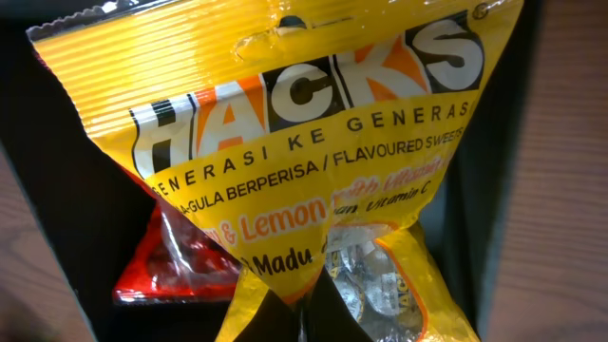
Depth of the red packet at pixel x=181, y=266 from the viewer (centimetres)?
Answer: Close to 17.1 centimetres.
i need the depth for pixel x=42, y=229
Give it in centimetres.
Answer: Roughly 14.2 centimetres.
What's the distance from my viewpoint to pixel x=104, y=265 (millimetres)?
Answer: I'd say 172 millimetres.
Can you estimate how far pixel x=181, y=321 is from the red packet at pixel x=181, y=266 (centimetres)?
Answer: Around 4.5 centimetres, point to point.
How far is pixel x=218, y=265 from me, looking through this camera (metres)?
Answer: 0.170 metres, roughly.
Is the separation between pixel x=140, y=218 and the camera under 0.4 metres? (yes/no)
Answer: Yes.
